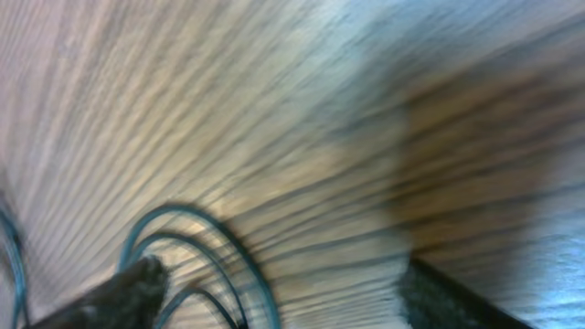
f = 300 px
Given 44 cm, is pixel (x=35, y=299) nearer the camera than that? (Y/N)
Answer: Y.
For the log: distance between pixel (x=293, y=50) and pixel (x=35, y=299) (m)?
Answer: 0.315 m.
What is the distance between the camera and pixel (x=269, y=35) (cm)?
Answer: 9.8 cm.
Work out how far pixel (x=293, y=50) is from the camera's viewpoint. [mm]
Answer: 96 mm.
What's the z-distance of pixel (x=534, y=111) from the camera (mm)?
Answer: 73 mm.
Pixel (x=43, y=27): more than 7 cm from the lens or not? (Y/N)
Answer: Y.
